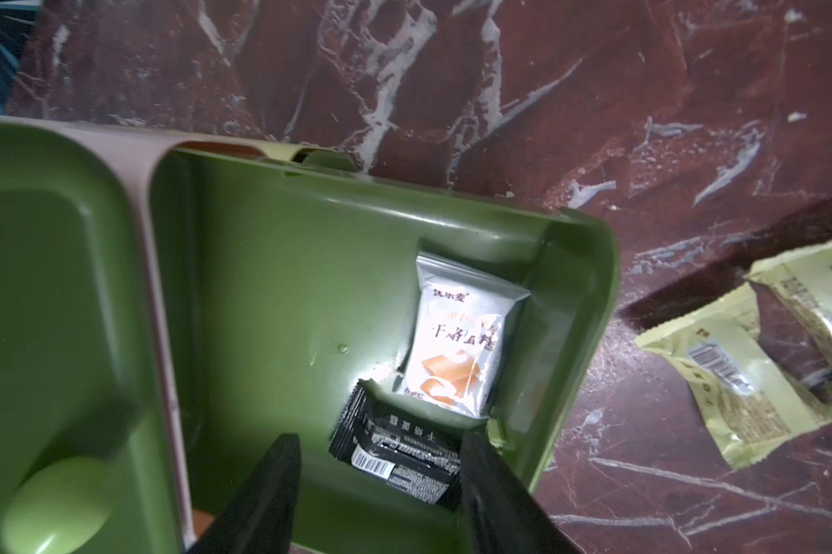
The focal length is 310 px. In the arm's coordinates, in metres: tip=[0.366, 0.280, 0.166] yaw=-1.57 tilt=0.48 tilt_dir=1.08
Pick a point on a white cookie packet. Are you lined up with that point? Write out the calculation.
White cookie packet: at (468, 300)
Where the gripper would land: (441, 344)
Offset right in the picture ≈ 0.011 m
Offset up in the picture ≈ 0.023 m
Picture right, in the arm's axes = (cos(yaw), sin(yaw)) = (cos(-1.57), sin(-1.57)) = (0.001, -1.000)
Picture up, in the arm's axes = (-sin(yaw), cos(yaw)) = (1.000, 0.001)
Move = offset right · picture right + offset up · picture up = 0.011 · (0.001, -1.000) + 0.023 · (1.000, 0.001) = (0.023, -0.011) m
New position = tip + move = (0.366, 0.280) + (0.023, -0.011) = (0.389, 0.269) m
Length of the move = √(0.023² + (-0.011)²) = 0.025 m
Lined up (within 0.02 m)? 0.025 ≥ 0.02, so no
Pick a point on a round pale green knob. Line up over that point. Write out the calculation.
Round pale green knob: at (60, 508)
Where the gripper would land: (441, 344)
Offset right in the picture ≈ -0.076 m
Offset up in the picture ≈ -0.009 m
Picture right, in the arm's axes = (cos(yaw), sin(yaw)) = (cos(-1.57), sin(-1.57)) = (0.001, -1.000)
Picture up, in the arm's axes = (-sin(yaw), cos(yaw)) = (1.000, 0.001)
Move = offset right · picture right + offset up · picture up = -0.076 · (0.001, -1.000) + (-0.009) · (1.000, 0.001) = (-0.009, 0.076) m
New position = tip + move = (0.366, 0.280) + (-0.009, 0.076) = (0.357, 0.356) m
Length of the move = √((-0.009)² + 0.076²) = 0.077 m
Lined up before moving (within 0.02 m)? 0.077 ≥ 0.02, so no
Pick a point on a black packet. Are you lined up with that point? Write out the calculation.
Black packet: at (391, 444)
Where the gripper would land: (441, 344)
Offset right in the picture ≈ -0.026 m
Offset up in the picture ≈ -0.065 m
Picture right, in the arm's axes = (cos(yaw), sin(yaw)) = (cos(-1.57), sin(-1.57)) = (0.001, -1.000)
Picture up, in the arm's axes = (-sin(yaw), cos(yaw)) = (1.000, 0.001)
Move = offset right · picture right + offset up · picture up = -0.026 · (0.001, -1.000) + (-0.065) · (1.000, 0.001) = (-0.065, 0.026) m
New position = tip + move = (0.366, 0.280) + (-0.065, 0.026) = (0.301, 0.306) m
Length of the move = √((-0.065)² + 0.026²) = 0.070 m
Lined up (within 0.02 m)? 0.070 ≥ 0.02, so no
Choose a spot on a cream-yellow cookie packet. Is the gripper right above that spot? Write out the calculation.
Cream-yellow cookie packet: at (722, 385)
Where the gripper would land: (441, 344)
Offset right in the picture ≈ 0.135 m
Offset up in the picture ≈ -0.021 m
Picture right, in the arm's axes = (cos(yaw), sin(yaw)) = (cos(-1.57), sin(-1.57)) = (0.001, -1.000)
Picture up, in the arm's axes = (-sin(yaw), cos(yaw)) = (1.000, 0.001)
Move = offset right · picture right + offset up · picture up = 0.135 · (0.001, -1.000) + (-0.021) · (1.000, 0.001) = (-0.021, -0.135) m
New position = tip + move = (0.366, 0.280) + (-0.021, -0.135) = (0.345, 0.145) m
Length of the move = √((-0.021)² + (-0.135)²) = 0.137 m
Lined up (within 0.02 m)? 0.137 ≥ 0.02, so no
